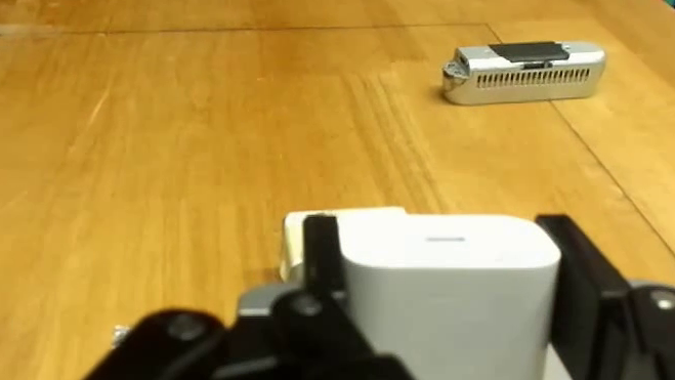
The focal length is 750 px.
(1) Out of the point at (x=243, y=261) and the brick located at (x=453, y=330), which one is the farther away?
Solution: The point at (x=243, y=261).
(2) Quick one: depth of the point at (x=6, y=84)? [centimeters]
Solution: ~41.0 cm.
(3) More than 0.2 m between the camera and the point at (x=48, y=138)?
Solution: Yes.
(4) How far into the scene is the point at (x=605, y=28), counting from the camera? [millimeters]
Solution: ~519 mm.
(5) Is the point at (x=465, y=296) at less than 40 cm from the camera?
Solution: Yes.
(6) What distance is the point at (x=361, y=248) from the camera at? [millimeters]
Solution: ~151 mm.
